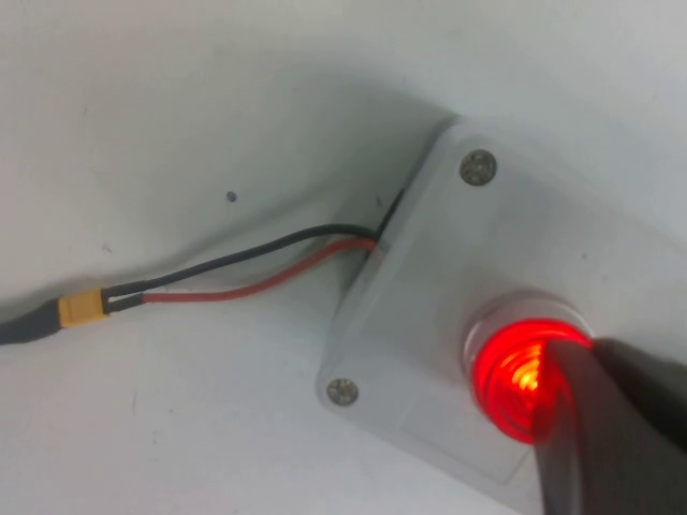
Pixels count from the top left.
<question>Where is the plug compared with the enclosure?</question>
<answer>The plug is on the pale surface to the left of the enclosure.</answer>
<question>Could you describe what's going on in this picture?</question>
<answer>A pale plastic enclosure with a glowing round part on top sits on a whitish surface, with a pair of wires running out of its side to a small plug. Dark, blurry shapes that are probably the gripper's fingers reach in from the lower right.</answer>
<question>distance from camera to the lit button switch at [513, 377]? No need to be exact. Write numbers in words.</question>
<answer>Thirteen centimetres.</answer>
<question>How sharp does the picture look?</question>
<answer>Somewhat soft and a bit hazy</answer>
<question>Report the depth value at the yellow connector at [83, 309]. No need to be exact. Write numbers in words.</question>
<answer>Twenty-one centimetres.</answer>
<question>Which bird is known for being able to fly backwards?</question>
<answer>The hummingbird</answer>
